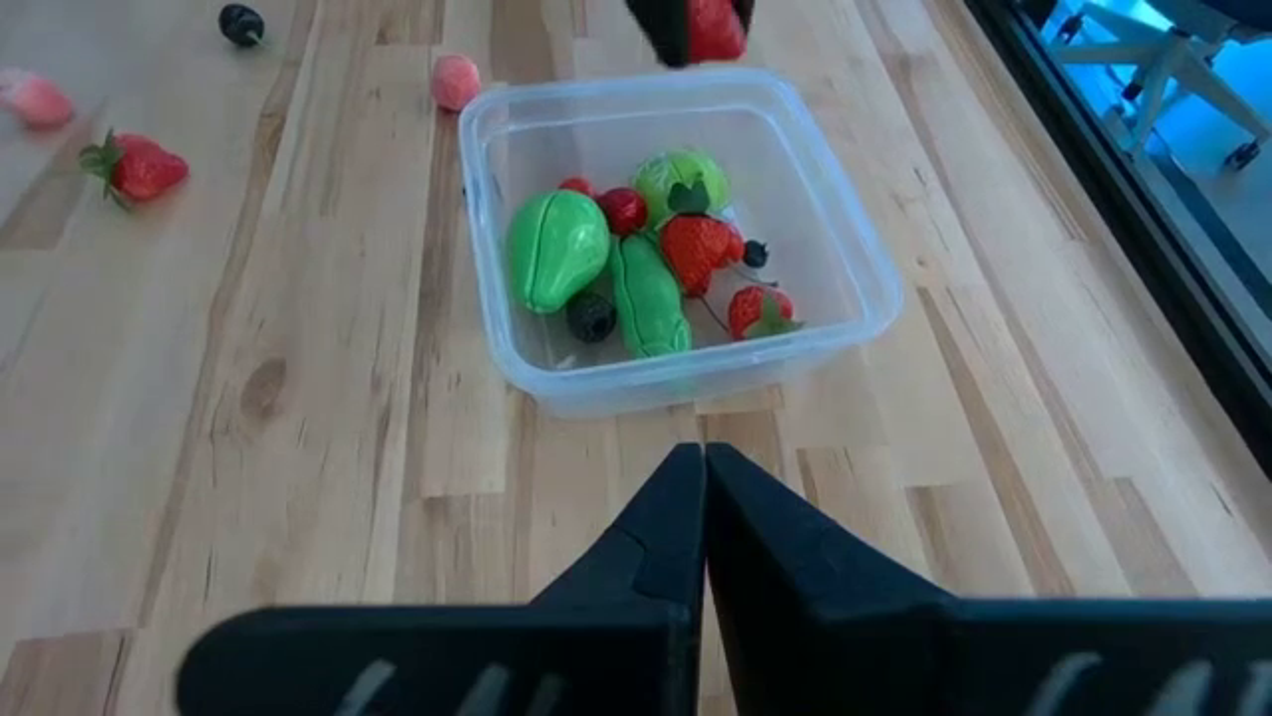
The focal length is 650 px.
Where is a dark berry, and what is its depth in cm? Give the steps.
Location: (589, 311)
Edge pixels: (569, 304), (611, 332)
Apparent span = sqrt((611 - 569)**2 + (332 - 304)**2) = 50 px
True span ~ 2.4 cm
Depth = focal length * true span / apparent span = 650 * 2.4 / 50 = 31.2 cm
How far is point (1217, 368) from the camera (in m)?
0.344
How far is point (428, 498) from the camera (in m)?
0.277
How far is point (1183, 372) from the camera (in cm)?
34.7
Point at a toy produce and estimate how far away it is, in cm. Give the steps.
Location: (559, 237)
Edge pixels: (554, 192), (564, 305)
Apparent span = sqrt((564 - 554)**2 + (305 - 192)**2) = 113 px
True span ~ 5.4 cm
Depth = focal length * true span / apparent span = 650 * 5.4 / 113 = 31.1 cm
